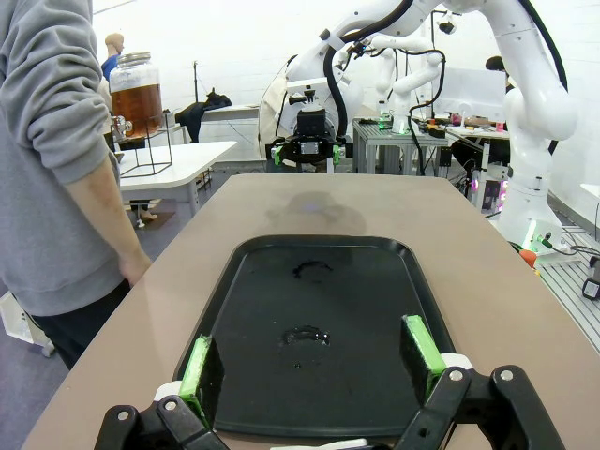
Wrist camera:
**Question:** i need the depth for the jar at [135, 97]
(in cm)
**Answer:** approx. 84.7 cm

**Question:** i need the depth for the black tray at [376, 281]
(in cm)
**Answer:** approx. 44.0 cm

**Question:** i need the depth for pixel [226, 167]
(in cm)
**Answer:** approx. 381.1 cm

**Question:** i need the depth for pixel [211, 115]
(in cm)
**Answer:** approx. 304.9 cm

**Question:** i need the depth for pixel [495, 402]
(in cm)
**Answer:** approx. 8.4 cm

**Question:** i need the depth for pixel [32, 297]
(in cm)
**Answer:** approx. 43.3 cm

